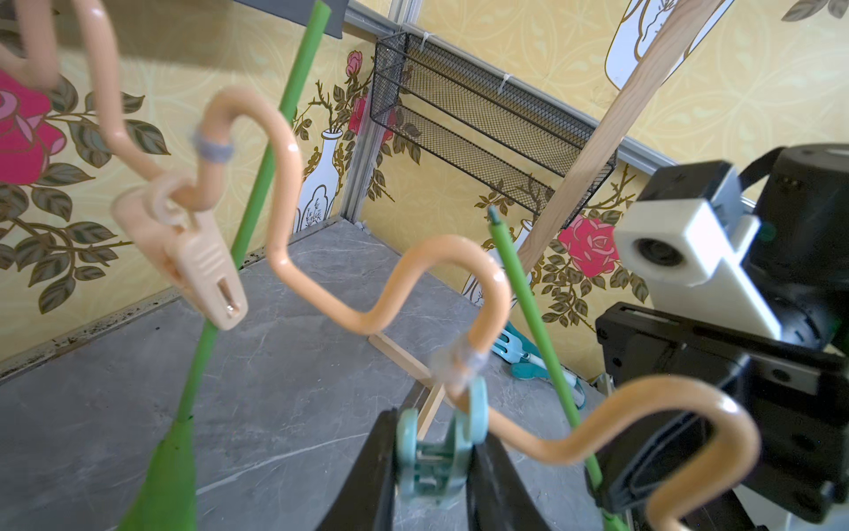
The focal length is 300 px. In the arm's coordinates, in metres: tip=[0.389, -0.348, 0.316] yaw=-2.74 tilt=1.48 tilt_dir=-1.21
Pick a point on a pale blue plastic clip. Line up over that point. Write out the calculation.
Pale blue plastic clip: pixel (461, 429)
Going straight down, the gripper lands at: (427, 425)
Offset right in the picture ≈ 0.002 m
Offset up in the picture ≈ -0.010 m
Picture right, in the arm's axes = (cos(yaw), sin(yaw)) = (cos(-2.74), sin(-2.74)) = (-0.920, -0.391)
Picture up, in the arm's axes = (-sin(yaw), cos(yaw)) = (0.391, -0.920)
Move = offset right × picture right + offset up × picture up = 0.002 × (-0.920, -0.391) + (-0.010) × (0.391, -0.920) = (-0.006, 0.008) m
New position = tip + move = (0.389, -0.348) + (-0.006, 0.008) = (0.383, -0.340) m
Length of the move = √((-0.006)² + 0.008²) = 0.010 m
Lined up before the move (within 0.02 m)? 0.010 < 0.02, so yes
